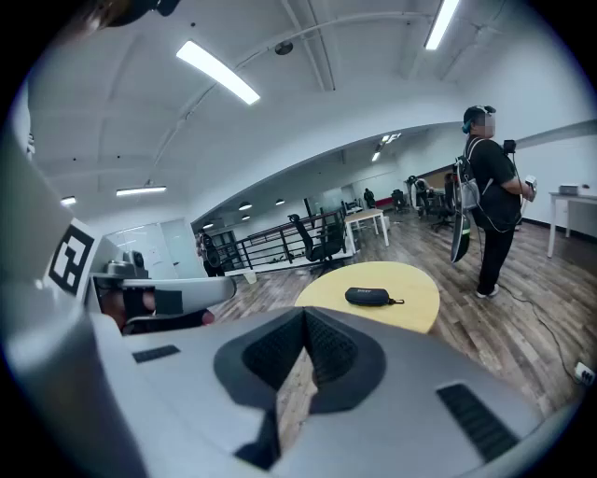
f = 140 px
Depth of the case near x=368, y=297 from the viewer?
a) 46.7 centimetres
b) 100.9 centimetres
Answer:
a)
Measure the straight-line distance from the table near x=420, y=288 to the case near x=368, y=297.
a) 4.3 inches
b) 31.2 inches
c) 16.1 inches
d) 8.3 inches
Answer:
d)
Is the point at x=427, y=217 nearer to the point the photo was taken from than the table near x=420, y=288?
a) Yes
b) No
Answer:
b)
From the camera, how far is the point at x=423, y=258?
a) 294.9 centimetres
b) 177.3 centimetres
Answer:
b)
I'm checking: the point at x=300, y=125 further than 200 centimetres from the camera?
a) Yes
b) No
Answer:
a)
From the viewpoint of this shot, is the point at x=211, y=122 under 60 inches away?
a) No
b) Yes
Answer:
a)
